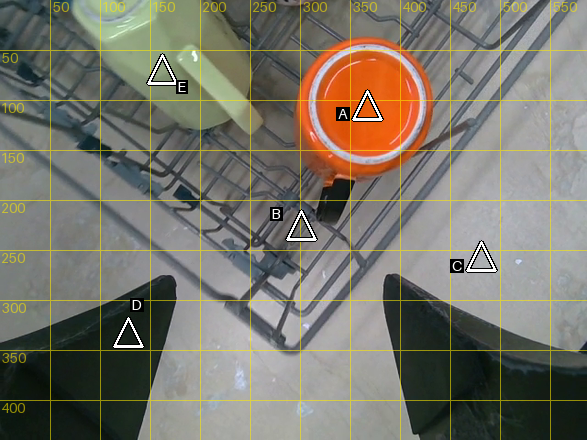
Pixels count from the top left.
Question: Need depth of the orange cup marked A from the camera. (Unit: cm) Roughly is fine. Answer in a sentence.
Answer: The range from the camera to the orange cup marked A is 21 centimeters.

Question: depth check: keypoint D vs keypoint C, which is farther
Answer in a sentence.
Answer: Of keypoint D and keypoint C, the one with the larger depth is keypoint C.

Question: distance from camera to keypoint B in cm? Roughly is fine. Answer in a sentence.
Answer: The range from the camera to keypoint B is 34 centimeters.

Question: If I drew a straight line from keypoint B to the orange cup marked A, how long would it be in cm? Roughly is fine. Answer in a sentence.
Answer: Going straight from keypoint B to the orange cup marked A covers 15 centimeters.

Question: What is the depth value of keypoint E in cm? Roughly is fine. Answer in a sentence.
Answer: In camera coordinates, keypoint E has a depth of 22 centimeters.

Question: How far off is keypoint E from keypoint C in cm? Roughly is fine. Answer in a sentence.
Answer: The distance separating keypoint C and keypoint E is roughly 31 centimeters.

